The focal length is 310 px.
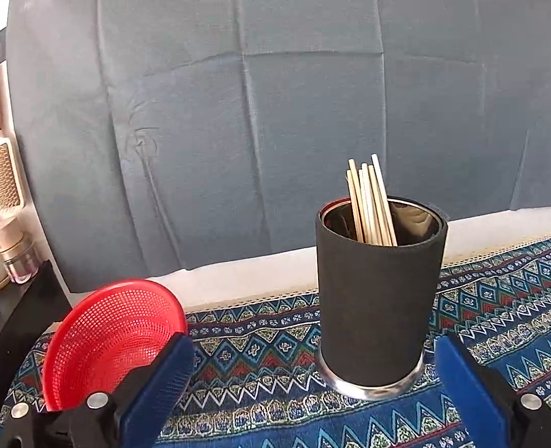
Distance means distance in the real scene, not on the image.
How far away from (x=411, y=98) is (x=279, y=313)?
382 mm

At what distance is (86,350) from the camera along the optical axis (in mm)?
298

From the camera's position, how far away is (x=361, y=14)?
37.9 centimetres

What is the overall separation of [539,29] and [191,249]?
0.844 m

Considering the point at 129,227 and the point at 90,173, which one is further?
the point at 129,227

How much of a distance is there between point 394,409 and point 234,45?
18.51 inches

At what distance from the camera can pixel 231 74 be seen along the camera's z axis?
0.395 metres

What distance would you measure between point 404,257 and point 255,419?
0.643 feet

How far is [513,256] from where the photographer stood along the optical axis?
1.383ft

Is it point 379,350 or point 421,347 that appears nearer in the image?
point 379,350

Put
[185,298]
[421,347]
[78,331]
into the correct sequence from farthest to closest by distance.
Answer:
[185,298], [78,331], [421,347]

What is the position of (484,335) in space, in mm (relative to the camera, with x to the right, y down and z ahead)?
(243, 128, 290)

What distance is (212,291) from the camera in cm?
50.1

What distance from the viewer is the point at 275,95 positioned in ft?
1.362

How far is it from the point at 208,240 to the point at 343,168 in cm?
23.8

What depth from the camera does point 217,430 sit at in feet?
0.796

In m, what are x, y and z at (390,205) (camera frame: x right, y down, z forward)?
(0.108, -0.019, 0.283)

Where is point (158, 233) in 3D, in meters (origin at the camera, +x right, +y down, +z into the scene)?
(-0.184, 0.013, 0.470)

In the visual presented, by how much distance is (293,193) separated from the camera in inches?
18.83

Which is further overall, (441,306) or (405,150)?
(405,150)

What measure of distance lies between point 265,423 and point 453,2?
660mm

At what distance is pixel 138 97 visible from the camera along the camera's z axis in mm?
386

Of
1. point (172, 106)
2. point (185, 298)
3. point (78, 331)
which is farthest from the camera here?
point (185, 298)
